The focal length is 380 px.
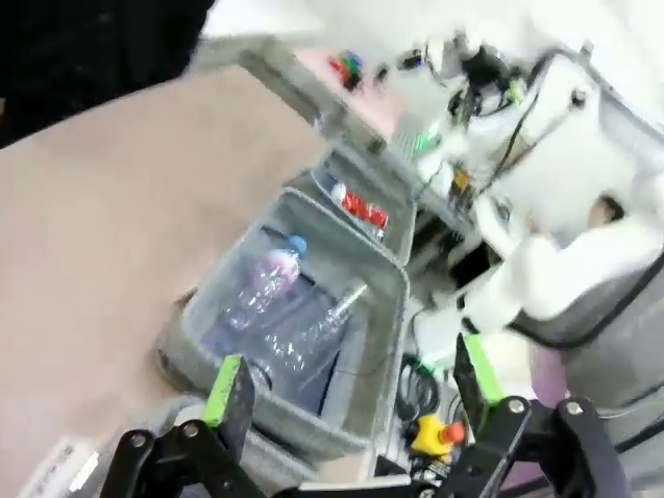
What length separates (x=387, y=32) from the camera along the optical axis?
112.59 inches

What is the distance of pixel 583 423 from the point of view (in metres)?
0.078

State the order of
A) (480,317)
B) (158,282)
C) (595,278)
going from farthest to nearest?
(480,317)
(595,278)
(158,282)

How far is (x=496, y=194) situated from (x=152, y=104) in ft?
7.901

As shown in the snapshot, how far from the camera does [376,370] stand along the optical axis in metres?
0.437

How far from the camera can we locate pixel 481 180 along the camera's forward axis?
231.5 centimetres

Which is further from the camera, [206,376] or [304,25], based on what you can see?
[304,25]

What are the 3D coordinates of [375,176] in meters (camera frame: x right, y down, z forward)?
(0.095, -0.158, 0.809)

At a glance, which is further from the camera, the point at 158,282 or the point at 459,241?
the point at 459,241

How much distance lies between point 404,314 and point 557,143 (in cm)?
302.2

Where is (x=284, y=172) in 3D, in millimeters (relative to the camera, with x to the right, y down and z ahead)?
(-89, -143, 694)

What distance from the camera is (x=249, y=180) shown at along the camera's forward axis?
23.97 inches

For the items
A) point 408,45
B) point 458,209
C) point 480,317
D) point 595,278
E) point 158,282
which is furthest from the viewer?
point 408,45

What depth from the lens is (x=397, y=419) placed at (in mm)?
704

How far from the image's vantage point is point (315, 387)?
1.446 ft

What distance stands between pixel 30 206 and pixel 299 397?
37.6cm

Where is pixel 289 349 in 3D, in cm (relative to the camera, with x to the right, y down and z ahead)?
(-5.2, 12.3, 45.1)

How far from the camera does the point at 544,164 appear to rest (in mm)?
2802

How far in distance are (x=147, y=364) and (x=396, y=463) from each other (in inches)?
20.64

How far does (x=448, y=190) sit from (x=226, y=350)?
1663mm

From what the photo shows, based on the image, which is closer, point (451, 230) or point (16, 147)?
point (16, 147)

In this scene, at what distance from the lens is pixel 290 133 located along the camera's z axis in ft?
2.649

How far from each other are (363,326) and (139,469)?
0.471 meters
